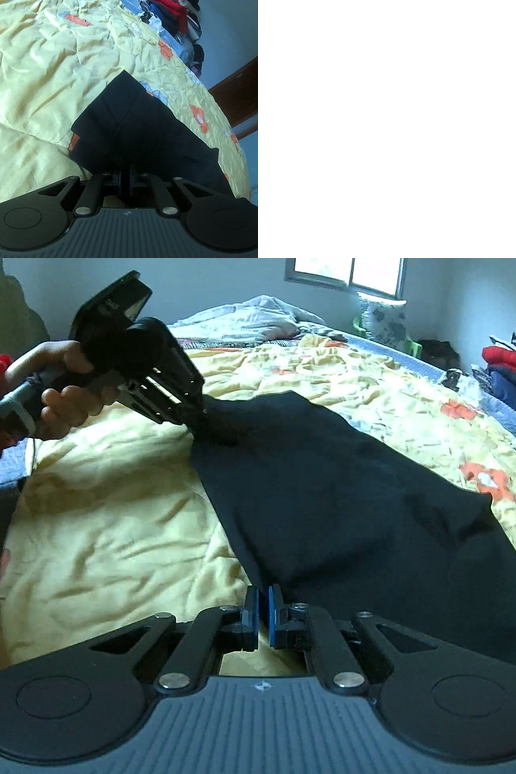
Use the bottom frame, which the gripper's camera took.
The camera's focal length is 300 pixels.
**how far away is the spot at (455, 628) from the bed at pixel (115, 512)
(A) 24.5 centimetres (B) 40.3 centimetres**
A

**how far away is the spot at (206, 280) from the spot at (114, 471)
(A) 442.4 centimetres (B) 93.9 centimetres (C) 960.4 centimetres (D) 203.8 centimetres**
D

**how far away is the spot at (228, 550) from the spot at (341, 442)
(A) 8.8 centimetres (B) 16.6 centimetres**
B

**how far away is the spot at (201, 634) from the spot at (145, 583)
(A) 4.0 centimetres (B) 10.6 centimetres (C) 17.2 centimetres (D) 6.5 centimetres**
B

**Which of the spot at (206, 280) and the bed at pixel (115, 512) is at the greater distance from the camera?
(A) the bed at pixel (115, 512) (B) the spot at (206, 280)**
B

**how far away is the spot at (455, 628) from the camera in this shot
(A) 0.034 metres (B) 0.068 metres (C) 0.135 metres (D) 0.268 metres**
C

